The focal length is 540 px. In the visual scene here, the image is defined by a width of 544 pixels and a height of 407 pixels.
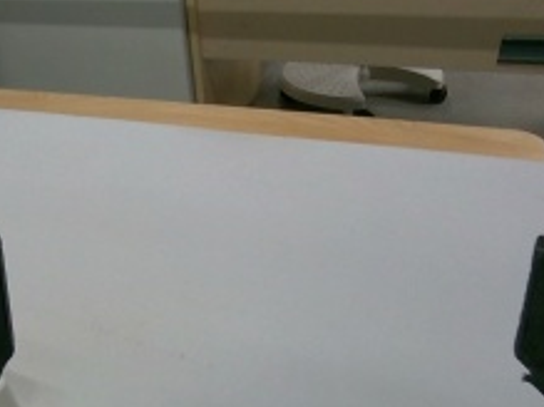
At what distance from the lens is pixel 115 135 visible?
45.7cm

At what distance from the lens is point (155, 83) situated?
1622mm

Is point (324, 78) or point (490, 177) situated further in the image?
point (324, 78)

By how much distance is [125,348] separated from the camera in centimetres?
25.2

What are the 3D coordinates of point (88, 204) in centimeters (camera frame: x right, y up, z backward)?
(-12.7, -0.1, -36.2)

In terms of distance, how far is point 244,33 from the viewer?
1.52m

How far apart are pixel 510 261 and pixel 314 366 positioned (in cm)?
13.3

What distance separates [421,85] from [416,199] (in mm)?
1805

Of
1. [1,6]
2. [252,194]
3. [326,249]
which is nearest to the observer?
[326,249]

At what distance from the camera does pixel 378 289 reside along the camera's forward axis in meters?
0.29

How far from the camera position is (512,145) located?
47.2 cm

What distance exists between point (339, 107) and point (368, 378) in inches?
68.03

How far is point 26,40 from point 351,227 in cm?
161.8

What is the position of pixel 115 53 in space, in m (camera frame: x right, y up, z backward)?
(-0.473, 0.453, -1.595)

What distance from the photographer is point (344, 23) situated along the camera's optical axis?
4.755 ft

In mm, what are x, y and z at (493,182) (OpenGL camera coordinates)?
(146, 14, -380)

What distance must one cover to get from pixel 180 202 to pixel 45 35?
1.49 metres

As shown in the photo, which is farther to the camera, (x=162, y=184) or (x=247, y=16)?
(x=247, y=16)

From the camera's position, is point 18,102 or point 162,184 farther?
point 18,102

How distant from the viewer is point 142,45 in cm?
156.8

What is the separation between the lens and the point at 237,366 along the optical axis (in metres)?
0.24

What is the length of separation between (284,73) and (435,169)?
1706 mm

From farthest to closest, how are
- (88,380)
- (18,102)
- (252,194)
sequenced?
1. (18,102)
2. (252,194)
3. (88,380)
